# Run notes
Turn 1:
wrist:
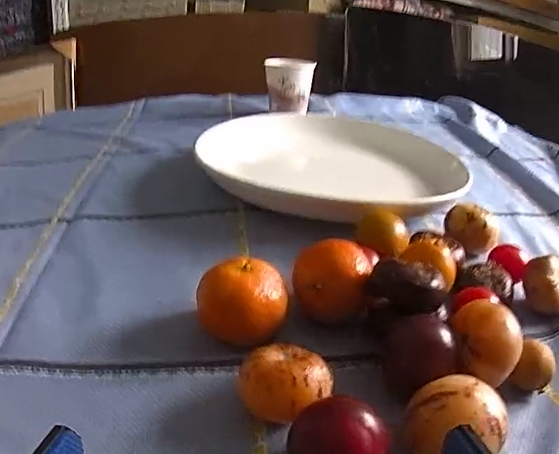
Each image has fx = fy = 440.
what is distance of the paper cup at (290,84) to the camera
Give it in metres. Somewhere near 0.603 m.
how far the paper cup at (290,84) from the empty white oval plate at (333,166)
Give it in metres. They're about 0.211 m apart.
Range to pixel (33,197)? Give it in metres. Roughly 0.384 m from the viewpoint.
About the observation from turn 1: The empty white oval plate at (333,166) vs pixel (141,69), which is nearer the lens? It looks like the empty white oval plate at (333,166) is nearer.
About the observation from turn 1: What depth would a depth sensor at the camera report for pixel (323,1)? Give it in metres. Its depth is about 1.423 m.
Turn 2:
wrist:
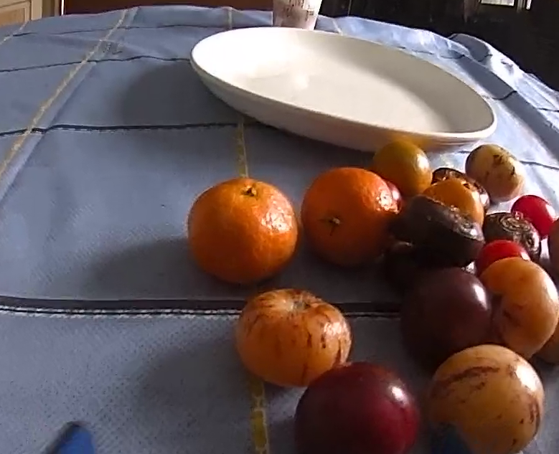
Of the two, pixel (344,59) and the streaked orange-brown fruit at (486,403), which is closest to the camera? The streaked orange-brown fruit at (486,403) is nearer the lens.
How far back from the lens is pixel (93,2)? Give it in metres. About 1.156 m.
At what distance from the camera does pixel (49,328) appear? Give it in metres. About 0.160 m.
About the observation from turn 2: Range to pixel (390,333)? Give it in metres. Roughly 0.183 m.
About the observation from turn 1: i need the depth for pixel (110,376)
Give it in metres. That's 0.199 m.
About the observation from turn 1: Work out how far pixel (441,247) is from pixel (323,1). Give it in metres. Straight line: 1.426 m.
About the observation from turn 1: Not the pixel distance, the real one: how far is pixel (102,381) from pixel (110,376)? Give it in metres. About 0.005 m.
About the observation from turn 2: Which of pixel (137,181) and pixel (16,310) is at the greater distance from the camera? That would be pixel (137,181).
